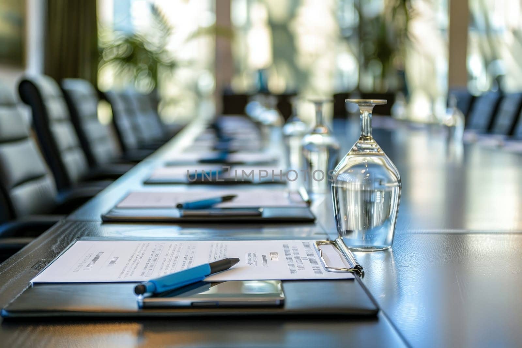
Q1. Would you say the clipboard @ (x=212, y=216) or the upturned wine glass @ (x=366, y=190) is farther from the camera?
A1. the clipboard

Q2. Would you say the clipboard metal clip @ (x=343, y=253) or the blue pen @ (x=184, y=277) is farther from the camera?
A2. the clipboard metal clip

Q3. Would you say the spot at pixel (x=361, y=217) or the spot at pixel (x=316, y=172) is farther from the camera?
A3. the spot at pixel (x=316, y=172)

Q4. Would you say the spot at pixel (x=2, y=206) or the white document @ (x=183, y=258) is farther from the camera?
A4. the spot at pixel (x=2, y=206)

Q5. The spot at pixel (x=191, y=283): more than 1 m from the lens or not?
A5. nope

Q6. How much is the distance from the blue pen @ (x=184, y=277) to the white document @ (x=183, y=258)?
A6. about 0.113 m

